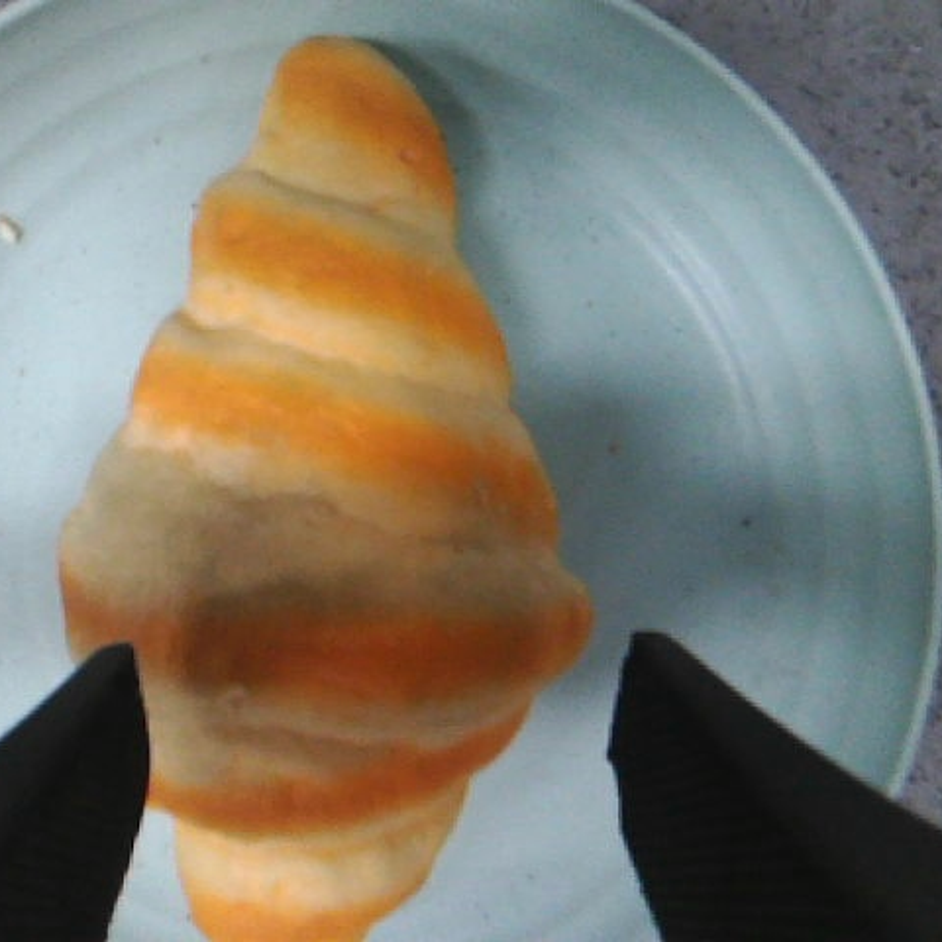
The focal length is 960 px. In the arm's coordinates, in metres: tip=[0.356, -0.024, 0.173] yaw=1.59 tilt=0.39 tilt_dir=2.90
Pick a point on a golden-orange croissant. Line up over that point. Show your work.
Golden-orange croissant: pixel (313, 528)
Going straight down, the gripper lands at: (386, 686)
Offset right in the image ≈ -0.010 m
Offset up in the image ≈ 0.022 m
Image right, in the arm's axes = (cos(yaw), sin(yaw)) = (cos(1.59), sin(1.59)) = (-0.019, 1.000)
Image up, in the arm's axes = (-sin(yaw), cos(yaw)) = (-1.000, -0.019)
Move = offset right × image right + offset up × image up = -0.010 × (-0.019, 1.000) + 0.022 × (-1.000, -0.019) = (-0.022, -0.010) m
New position = tip + move = (0.356, -0.024) + (-0.022, -0.010) = (0.334, -0.034) m
Distance to move = √((-0.022)² + (-0.010)²) = 0.024 m
Lined up to begin with (within 0.02 m)? 0.024 ≥ 0.02, so no
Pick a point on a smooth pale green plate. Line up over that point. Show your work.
Smooth pale green plate: pixel (723, 401)
Going straight down, the gripper lands at: (386, 686)
Offset right in the image ≈ 0.072 m
Offset up in the image ≈ 0.042 m
Image right, in the arm's axes = (cos(yaw), sin(yaw)) = (cos(1.59), sin(1.59)) = (-0.019, 1.000)
Image up, in the arm's axes = (-sin(yaw), cos(yaw)) = (-1.000, -0.019)
Move = offset right × image right + offset up × image up = 0.072 × (-0.019, 1.000) + 0.042 × (-1.000, -0.019) = (-0.043, 0.071) m
New position = tip + move = (0.356, -0.024) + (-0.043, 0.071) = (0.313, 0.047) m
Distance to move = √((-0.043)² + 0.071²) = 0.083 m
Lined up to begin with (within 0.02 m)? 0.083 ≥ 0.02, so no
